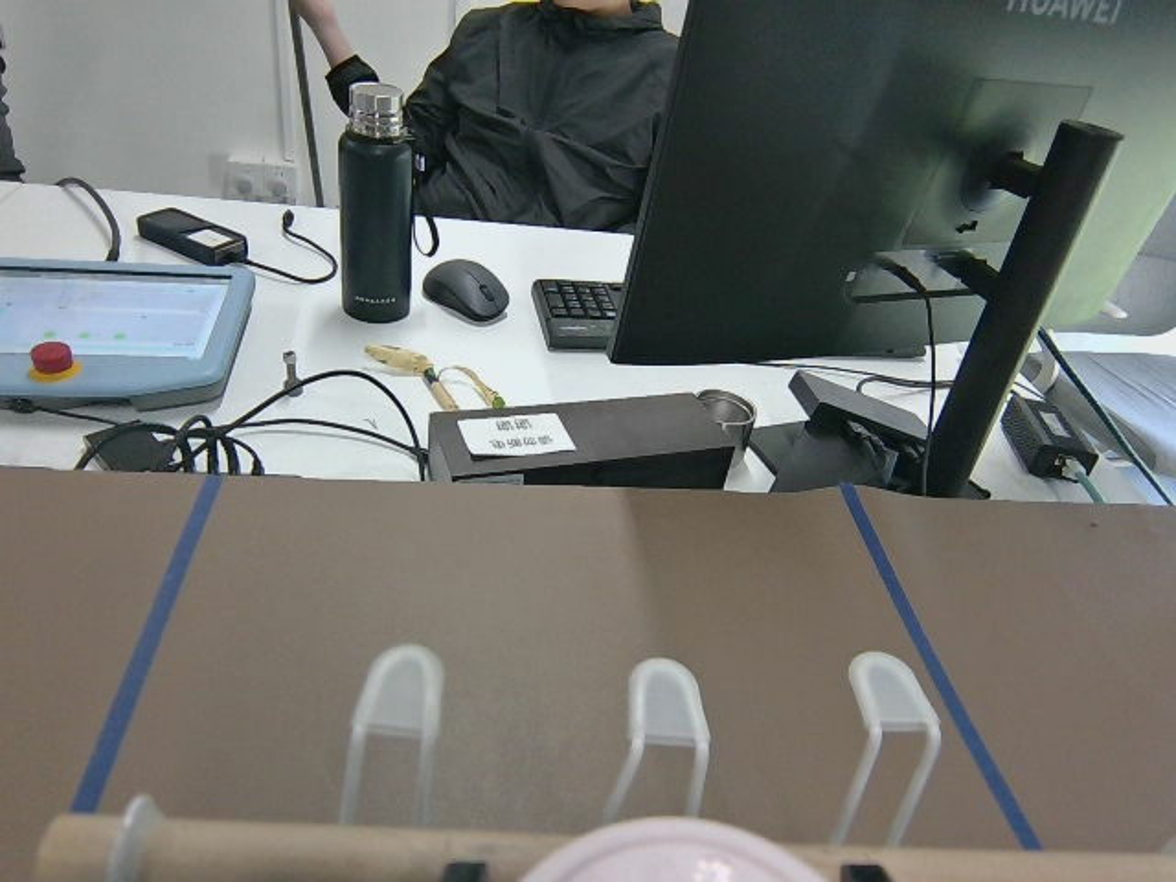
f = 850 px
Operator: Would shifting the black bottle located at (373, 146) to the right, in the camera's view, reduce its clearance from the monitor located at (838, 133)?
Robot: Yes
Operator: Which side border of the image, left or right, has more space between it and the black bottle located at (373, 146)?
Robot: Right
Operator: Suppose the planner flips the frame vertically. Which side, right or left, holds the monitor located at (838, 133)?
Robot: Right
